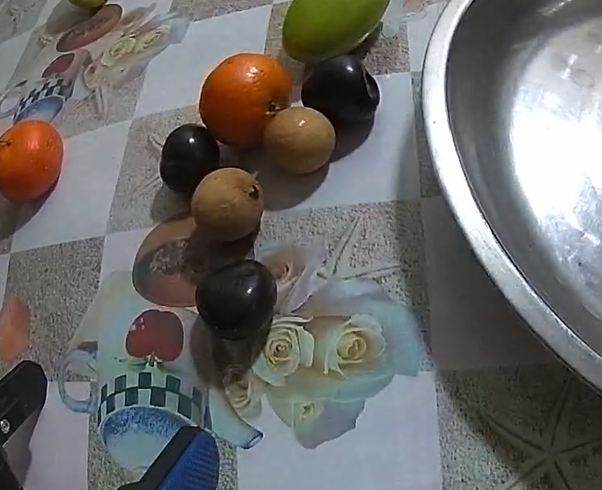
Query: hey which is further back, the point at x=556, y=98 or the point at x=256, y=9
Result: point at x=256, y=9
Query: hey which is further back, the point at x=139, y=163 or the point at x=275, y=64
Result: point at x=139, y=163
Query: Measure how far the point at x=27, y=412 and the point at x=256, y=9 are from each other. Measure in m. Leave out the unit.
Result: 0.216
